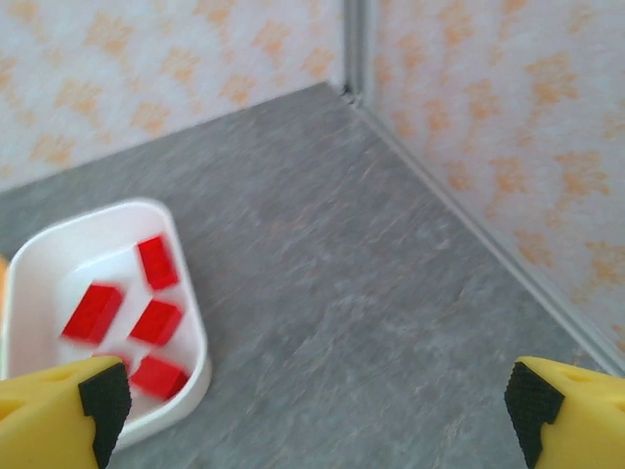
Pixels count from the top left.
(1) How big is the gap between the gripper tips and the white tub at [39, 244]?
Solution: About 43.3cm
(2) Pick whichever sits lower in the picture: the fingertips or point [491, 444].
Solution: Point [491, 444]
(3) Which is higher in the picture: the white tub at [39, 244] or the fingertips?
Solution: The white tub at [39, 244]
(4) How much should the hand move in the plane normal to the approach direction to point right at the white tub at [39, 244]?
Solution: 29.8cm to the left and 11.8cm down
